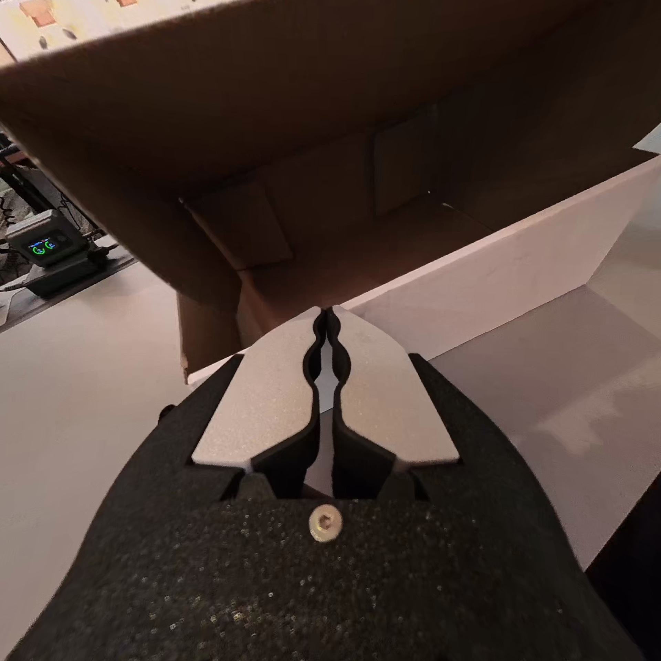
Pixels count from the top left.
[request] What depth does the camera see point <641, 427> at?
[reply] approx. 0.172m
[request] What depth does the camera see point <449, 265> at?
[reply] approx. 0.145m
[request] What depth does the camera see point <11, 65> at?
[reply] approx. 0.063m
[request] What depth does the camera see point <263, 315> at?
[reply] approx. 0.300m
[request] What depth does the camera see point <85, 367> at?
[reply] approx. 0.321m
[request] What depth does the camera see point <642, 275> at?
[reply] approx. 0.239m
